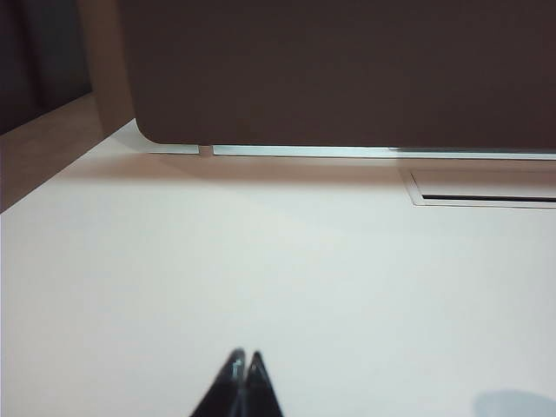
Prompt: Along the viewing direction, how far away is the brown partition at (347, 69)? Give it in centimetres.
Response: 54.2 centimetres.

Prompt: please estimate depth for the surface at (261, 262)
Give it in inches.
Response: 15.3 inches.

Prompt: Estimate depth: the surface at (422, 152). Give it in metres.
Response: 0.621 metres.

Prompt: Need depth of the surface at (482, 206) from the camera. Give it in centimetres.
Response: 48.0 centimetres.

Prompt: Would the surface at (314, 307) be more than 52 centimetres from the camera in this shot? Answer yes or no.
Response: No.

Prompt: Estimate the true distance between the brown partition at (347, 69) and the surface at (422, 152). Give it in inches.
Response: 7.2 inches.

